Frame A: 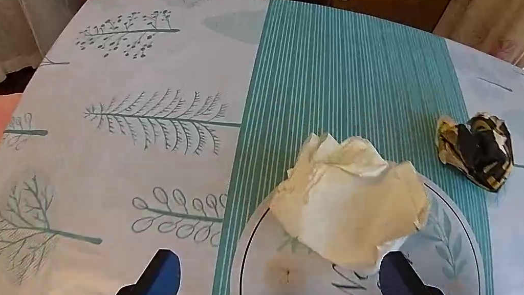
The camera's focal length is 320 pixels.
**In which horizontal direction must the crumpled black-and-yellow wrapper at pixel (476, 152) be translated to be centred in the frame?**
left

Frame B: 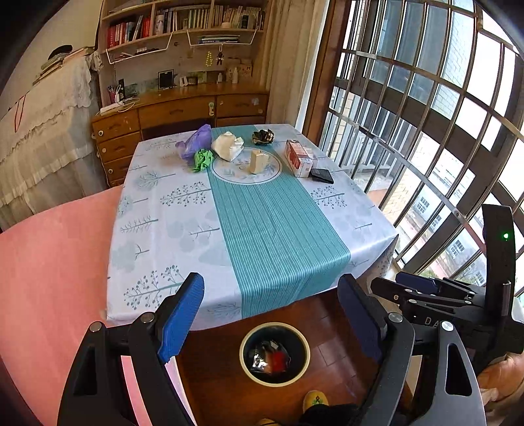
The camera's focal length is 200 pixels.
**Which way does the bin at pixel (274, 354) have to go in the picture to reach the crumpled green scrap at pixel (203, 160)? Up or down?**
up

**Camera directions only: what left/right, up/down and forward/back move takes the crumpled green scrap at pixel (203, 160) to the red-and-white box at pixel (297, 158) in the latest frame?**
25.5 centimeters to the right, 0.5 centimeters up, 1.9 centimeters forward

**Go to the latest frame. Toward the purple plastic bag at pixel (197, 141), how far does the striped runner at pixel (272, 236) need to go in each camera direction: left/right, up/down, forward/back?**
20.1 centimeters to the left, 24.7 centimeters up, 8.3 centimeters forward

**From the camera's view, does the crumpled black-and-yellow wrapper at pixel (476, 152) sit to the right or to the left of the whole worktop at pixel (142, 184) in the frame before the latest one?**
right

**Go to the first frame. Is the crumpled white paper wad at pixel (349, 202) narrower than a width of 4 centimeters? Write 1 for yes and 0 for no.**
0

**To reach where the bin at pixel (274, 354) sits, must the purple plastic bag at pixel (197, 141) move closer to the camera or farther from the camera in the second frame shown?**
farther

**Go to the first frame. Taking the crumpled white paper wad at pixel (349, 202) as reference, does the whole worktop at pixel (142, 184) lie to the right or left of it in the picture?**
left

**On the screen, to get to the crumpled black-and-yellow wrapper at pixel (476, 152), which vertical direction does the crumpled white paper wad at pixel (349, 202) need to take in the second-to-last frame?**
up

